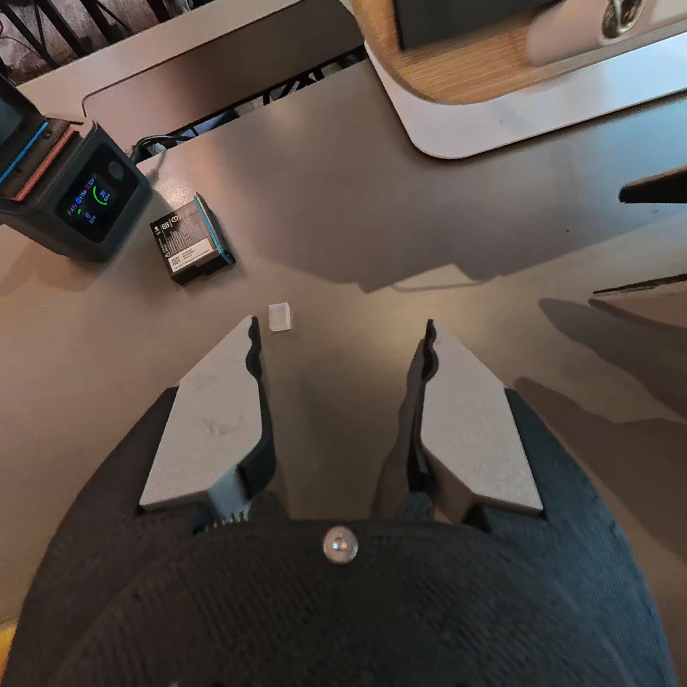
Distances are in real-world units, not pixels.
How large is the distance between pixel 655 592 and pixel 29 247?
411 millimetres

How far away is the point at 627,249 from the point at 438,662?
8.50 inches

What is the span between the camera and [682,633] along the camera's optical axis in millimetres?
111

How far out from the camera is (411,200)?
0.626 feet

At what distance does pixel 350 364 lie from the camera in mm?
161

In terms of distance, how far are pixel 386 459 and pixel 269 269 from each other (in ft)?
0.437

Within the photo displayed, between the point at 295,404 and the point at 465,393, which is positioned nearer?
the point at 465,393

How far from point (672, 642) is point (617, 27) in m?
0.219

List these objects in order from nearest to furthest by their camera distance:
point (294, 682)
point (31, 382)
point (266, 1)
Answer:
1. point (294, 682)
2. point (31, 382)
3. point (266, 1)

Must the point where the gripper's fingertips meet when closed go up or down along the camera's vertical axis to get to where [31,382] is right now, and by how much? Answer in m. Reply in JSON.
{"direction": "down", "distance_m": 0.039}

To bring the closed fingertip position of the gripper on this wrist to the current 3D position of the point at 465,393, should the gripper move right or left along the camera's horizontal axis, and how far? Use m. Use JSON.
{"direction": "right", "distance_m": 0.037}

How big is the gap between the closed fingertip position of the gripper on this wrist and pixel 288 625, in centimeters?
12.4

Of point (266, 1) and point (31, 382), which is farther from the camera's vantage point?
point (266, 1)

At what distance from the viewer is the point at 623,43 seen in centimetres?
10.8

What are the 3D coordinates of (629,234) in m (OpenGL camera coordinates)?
(0.164, 0.063, -0.166)

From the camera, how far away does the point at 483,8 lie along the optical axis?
9.4 cm

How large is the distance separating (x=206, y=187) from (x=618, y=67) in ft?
0.995

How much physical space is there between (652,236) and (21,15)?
360.8 cm

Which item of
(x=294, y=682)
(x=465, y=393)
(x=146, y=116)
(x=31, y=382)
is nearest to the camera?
(x=294, y=682)

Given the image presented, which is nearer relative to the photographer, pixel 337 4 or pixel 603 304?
pixel 603 304

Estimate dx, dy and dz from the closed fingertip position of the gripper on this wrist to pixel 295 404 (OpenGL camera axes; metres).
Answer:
(-0.026, -0.048, -0.004)

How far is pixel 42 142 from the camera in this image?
0.541 ft

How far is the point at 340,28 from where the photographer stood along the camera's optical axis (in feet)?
0.840

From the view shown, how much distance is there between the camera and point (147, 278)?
0.637 ft

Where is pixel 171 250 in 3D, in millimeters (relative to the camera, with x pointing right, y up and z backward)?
(-111, 60, -186)

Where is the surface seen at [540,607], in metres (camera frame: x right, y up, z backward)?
(0.029, -0.039, -0.043)

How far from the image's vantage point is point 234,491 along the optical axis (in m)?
0.066
